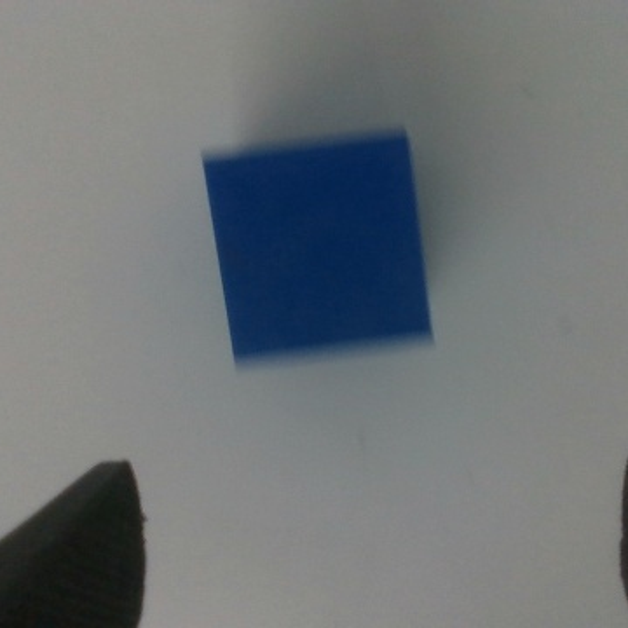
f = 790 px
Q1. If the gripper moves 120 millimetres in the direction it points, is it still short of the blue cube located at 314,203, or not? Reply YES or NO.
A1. NO

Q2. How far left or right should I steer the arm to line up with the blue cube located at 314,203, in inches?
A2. left 0.6 inches

